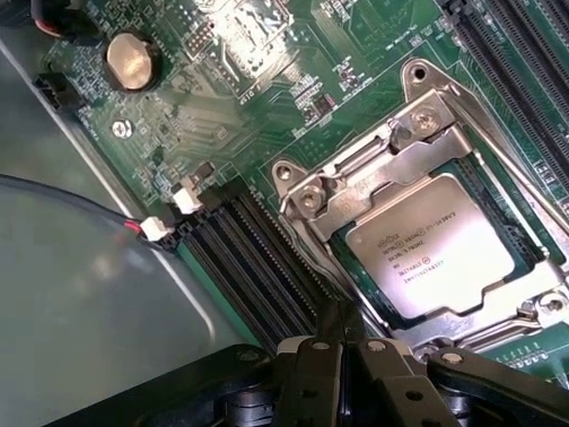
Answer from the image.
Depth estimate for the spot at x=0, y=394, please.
0.122 metres
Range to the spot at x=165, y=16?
0.157 metres
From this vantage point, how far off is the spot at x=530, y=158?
0.127 metres
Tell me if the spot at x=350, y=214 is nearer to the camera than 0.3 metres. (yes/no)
yes
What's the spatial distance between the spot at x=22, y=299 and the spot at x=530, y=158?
0.158 metres
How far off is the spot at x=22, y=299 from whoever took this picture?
0.138 metres
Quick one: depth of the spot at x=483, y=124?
0.128 metres
